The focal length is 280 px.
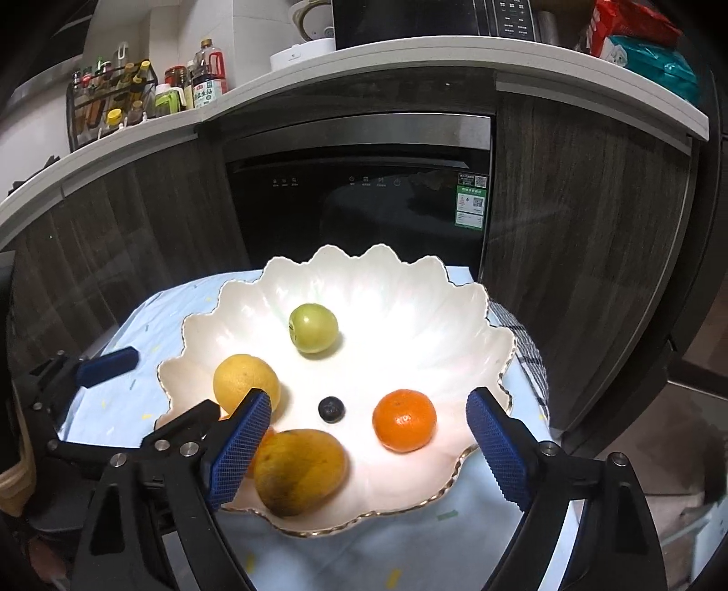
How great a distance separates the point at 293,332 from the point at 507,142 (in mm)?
356

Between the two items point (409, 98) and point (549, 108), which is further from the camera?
point (409, 98)

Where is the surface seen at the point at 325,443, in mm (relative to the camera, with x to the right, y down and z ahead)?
(-26, 81, 159)

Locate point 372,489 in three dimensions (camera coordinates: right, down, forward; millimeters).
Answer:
(3, 115, 156)

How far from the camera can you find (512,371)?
0.760ft

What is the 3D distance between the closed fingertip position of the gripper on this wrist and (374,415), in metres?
0.070

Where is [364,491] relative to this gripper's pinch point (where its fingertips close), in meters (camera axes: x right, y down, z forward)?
(-0.004, 0.080, 0.027)

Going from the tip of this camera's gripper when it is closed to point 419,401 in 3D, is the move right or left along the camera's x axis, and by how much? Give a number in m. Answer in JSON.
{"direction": "right", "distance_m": 0.033}

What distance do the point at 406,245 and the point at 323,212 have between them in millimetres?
175

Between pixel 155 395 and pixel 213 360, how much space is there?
100 millimetres

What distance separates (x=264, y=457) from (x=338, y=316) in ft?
0.621

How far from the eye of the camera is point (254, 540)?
5.39 inches

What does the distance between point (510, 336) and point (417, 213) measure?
0.992 feet

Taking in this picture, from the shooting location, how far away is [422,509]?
0.153 metres

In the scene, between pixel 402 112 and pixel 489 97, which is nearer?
pixel 489 97

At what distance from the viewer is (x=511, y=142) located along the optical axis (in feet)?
0.943

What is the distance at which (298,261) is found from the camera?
63.2cm

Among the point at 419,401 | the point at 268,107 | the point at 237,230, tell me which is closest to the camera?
the point at 419,401

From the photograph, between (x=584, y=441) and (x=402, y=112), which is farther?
(x=584, y=441)

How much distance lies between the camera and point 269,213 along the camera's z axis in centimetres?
58.3

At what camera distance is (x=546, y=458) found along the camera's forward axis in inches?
2.50

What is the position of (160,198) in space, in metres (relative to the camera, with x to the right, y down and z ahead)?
(-0.469, -0.259, 0.466)

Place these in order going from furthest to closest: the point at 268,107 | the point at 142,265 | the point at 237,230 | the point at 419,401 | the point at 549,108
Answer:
the point at 237,230, the point at 142,265, the point at 268,107, the point at 549,108, the point at 419,401

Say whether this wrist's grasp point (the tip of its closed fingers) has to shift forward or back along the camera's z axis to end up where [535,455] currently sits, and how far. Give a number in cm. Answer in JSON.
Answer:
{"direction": "back", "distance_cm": 6.3}

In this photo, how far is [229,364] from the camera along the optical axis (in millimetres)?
196

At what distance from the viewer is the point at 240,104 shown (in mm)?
409

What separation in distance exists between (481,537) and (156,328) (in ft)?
1.471
